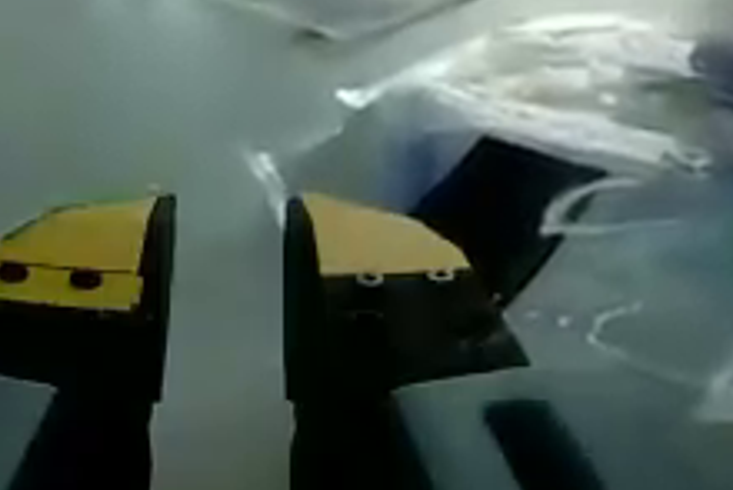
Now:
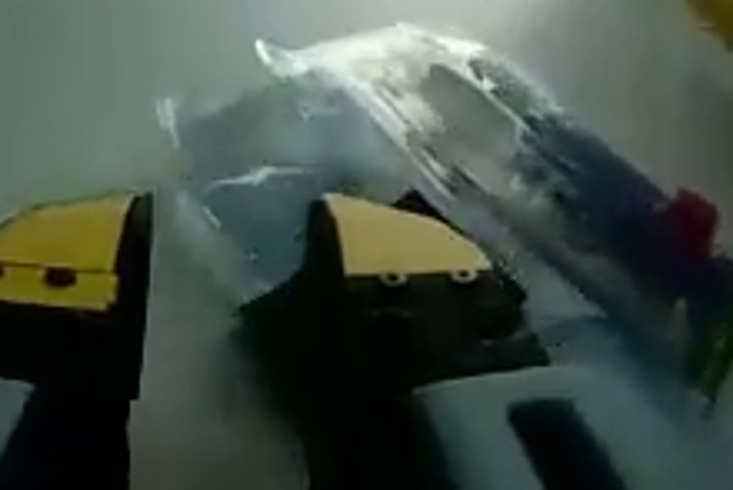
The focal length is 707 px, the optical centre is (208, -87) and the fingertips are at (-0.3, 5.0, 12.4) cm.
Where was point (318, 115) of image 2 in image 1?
[398, 122]
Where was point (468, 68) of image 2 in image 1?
[546, 37]
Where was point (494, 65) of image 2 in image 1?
[573, 24]
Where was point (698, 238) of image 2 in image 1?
out of view
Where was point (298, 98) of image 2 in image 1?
[377, 116]
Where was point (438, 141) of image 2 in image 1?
[524, 99]
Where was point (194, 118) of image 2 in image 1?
[289, 159]
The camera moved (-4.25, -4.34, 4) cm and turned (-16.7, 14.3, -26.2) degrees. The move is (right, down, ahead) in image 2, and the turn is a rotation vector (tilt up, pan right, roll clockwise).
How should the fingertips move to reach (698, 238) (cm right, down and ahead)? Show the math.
Same point in image 1: out of view, so can't triangulate
Estimated depth ≈ 17.1 cm
Right of the camera ≈ 16.0 cm
Down from the camera ≈ 10.6 cm
Offset = (right, down, depth) − fingertips = (16.0, 10.6, 17.1) − (-0.3, 5.0, 12.4) = (16.3, 5.6, 4.7) cm
If I closed now, would that point be between the fingertips? no
